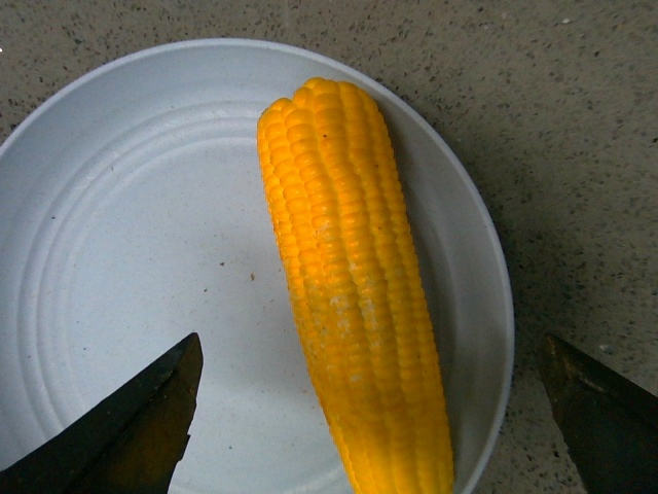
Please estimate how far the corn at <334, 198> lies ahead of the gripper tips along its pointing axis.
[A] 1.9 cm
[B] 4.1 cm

[B] 4.1 cm

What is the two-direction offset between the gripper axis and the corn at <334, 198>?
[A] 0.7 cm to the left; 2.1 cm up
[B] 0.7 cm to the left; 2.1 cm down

[A] 0.7 cm to the left; 2.1 cm up

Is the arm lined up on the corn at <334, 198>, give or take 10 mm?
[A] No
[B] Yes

[A] No

